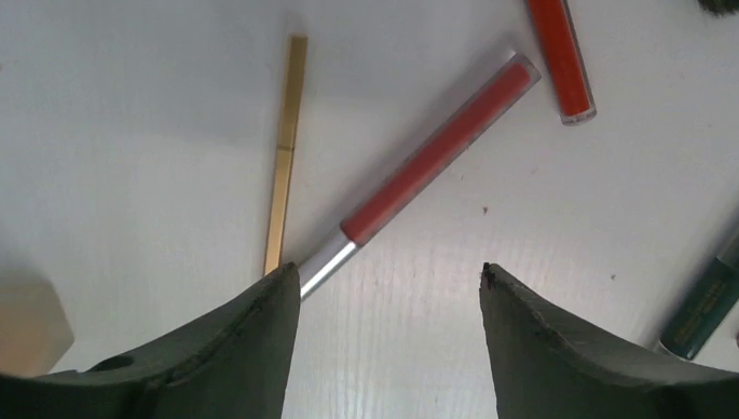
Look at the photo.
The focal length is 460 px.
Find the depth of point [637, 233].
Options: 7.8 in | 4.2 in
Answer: 7.8 in
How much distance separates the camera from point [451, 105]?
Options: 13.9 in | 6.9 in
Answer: 6.9 in
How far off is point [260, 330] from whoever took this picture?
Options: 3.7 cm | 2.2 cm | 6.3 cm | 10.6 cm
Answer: 10.6 cm
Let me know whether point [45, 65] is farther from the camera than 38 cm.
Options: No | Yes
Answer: No
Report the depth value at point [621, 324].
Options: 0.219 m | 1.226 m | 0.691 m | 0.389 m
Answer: 0.219 m
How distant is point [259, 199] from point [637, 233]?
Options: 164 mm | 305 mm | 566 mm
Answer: 164 mm
